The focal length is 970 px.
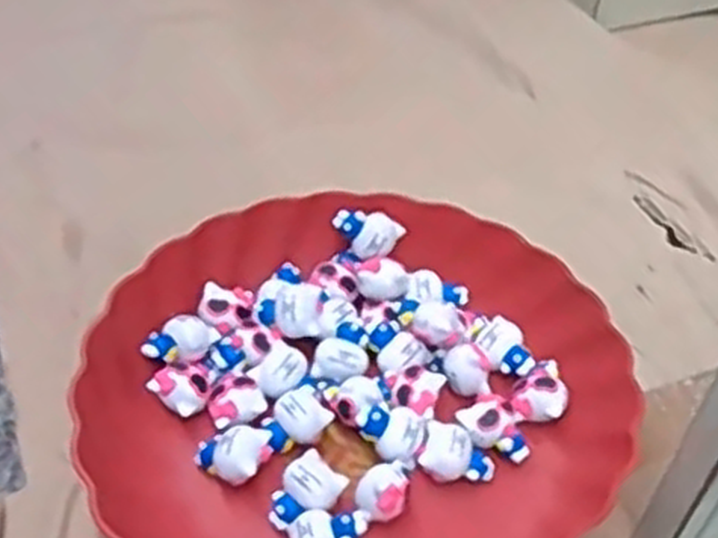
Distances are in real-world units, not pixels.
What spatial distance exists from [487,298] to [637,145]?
18.6 centimetres

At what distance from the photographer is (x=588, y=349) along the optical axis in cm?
46.6

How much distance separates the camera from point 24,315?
515 mm

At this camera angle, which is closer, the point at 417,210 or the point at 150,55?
the point at 417,210

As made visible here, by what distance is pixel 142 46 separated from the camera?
69.2 cm

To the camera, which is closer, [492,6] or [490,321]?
[490,321]

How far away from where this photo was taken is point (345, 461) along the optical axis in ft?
1.479

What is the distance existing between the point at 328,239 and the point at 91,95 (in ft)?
0.743

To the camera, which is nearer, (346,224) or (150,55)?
(346,224)

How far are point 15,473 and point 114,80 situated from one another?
1.005ft

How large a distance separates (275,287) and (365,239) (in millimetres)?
53

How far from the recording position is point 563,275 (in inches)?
19.01

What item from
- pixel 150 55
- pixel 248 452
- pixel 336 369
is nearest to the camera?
pixel 248 452

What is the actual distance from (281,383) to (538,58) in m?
0.350

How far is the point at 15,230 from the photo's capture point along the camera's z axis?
1.832ft

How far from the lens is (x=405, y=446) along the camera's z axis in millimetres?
435

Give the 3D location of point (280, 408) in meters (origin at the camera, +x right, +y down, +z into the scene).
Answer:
(-0.036, 0.065, 0.452)

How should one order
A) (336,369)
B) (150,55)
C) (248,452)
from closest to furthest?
(248,452) < (336,369) < (150,55)

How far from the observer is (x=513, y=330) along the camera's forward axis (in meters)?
0.487

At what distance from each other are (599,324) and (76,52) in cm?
42.1

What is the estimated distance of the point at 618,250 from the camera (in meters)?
0.556

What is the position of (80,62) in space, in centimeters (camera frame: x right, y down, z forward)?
(-18.9, -14.0, 67.9)

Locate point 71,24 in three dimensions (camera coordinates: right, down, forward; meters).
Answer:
(-0.205, -0.174, 0.714)
